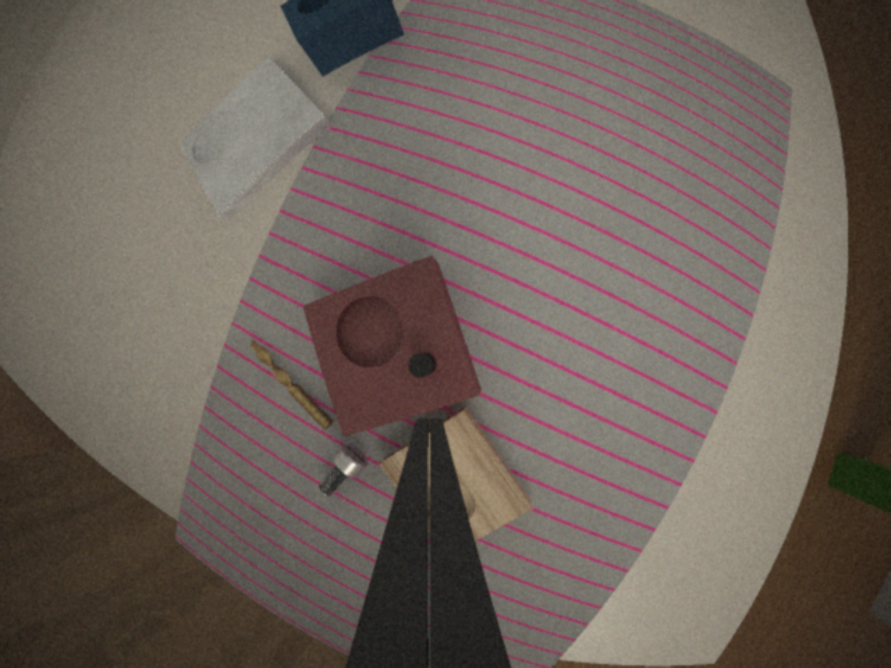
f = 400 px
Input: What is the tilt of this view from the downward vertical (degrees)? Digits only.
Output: 8
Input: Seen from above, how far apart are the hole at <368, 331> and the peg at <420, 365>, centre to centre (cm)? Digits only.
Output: 3.4
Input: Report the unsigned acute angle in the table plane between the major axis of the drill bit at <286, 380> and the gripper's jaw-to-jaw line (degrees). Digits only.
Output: 42
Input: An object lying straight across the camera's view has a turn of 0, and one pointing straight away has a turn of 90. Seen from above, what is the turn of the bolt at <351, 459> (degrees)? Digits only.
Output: 50
